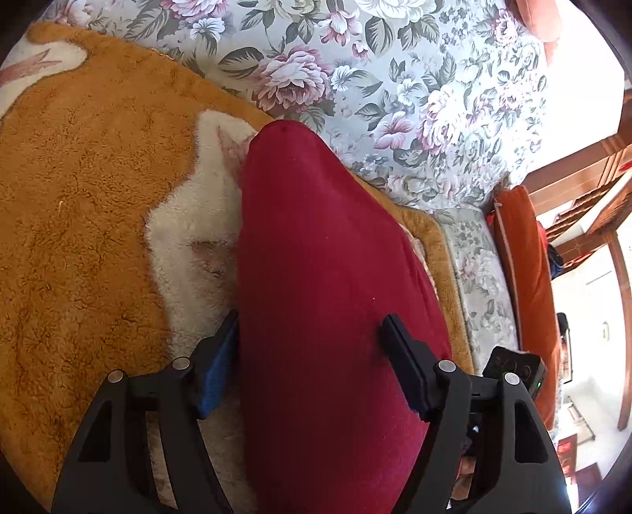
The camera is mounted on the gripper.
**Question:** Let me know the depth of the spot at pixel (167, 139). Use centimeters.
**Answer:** The camera is 12.2 cm from the spot at pixel (167, 139).

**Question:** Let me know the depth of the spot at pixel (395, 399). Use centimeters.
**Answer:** The camera is 9.9 cm from the spot at pixel (395, 399).

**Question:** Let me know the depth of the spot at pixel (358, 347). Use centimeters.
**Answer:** The camera is 10.3 cm from the spot at pixel (358, 347).

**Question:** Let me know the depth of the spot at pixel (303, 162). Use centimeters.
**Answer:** The camera is 14.1 cm from the spot at pixel (303, 162).

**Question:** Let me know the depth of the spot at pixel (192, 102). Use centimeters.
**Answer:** The camera is 15.2 cm from the spot at pixel (192, 102).

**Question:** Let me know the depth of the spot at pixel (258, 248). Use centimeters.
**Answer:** The camera is 11.3 cm from the spot at pixel (258, 248).

